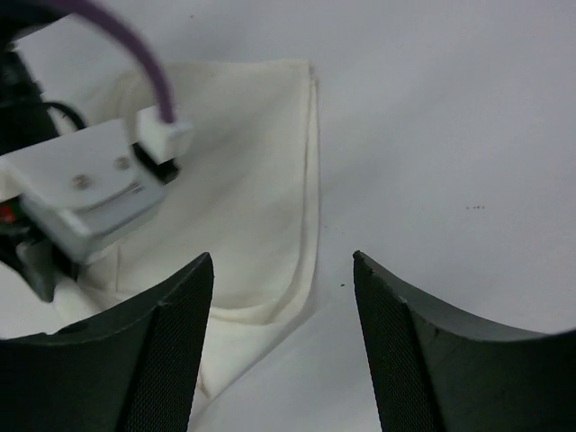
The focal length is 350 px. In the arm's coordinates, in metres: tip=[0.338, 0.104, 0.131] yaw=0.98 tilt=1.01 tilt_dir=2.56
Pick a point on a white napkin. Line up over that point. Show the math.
White napkin: pixel (240, 204)
Spot straight below the gripper: (285, 267)
Offset right in the picture ≈ -0.034 m
Offset up in the picture ≈ 0.049 m
Picture right, in the arm's axes = (cos(yaw), sin(yaw)) = (cos(0.98), sin(0.98)) = (0.557, 0.830)
Picture up, in the arm's axes = (-sin(yaw), cos(yaw)) = (-0.830, 0.557)
Move = offset right * picture right + offset up * picture up = -0.034 * (0.557, 0.830) + 0.049 * (-0.830, 0.557) = (-0.060, -0.001) m
Goal = tip + move = (0.338, 0.104) + (-0.060, -0.001) = (0.278, 0.103) m
Length of the move = sqrt((-0.060)^2 + (-0.001)^2) = 0.060 m
Already lined up (within 0.02 m)? 0.060 >= 0.02, so no
